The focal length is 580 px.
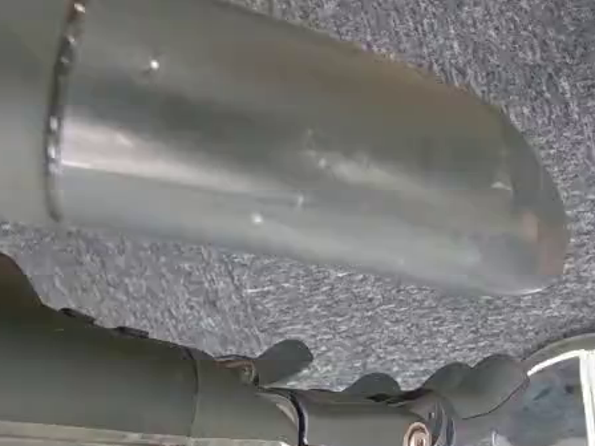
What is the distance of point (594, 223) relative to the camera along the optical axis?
0.628 m

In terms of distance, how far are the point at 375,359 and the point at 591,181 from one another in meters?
0.387

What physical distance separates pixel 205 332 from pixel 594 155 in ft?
2.035

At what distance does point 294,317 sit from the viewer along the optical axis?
0.848 meters

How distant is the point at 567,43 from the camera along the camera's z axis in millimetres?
574

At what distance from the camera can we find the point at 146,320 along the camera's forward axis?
0.960 m

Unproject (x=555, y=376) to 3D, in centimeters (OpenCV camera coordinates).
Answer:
(32.6, 19.4, 68.4)

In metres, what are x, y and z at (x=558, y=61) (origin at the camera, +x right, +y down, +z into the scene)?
(0.278, -0.173, 0.584)

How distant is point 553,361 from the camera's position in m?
0.677

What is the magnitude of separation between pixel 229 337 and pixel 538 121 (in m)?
0.556

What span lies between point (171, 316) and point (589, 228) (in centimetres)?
63.0

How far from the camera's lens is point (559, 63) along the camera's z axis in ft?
1.917

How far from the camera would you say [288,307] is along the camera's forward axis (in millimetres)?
843

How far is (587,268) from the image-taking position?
2.128ft

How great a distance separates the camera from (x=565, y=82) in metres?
0.589

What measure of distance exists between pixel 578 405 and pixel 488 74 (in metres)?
0.430

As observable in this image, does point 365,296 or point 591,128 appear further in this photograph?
point 365,296

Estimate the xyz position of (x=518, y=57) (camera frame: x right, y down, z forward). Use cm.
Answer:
(23.9, -17.9, 59.9)

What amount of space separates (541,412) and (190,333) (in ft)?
1.766

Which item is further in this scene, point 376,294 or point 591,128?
point 376,294
